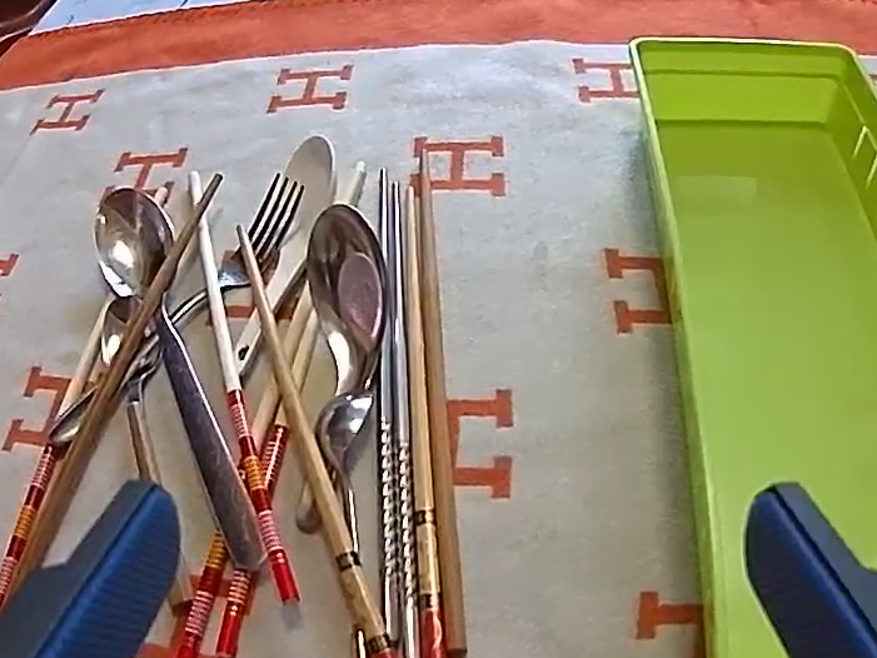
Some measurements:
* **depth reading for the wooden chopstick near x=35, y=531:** 25.7 cm.
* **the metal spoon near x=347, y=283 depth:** 30.4 cm.
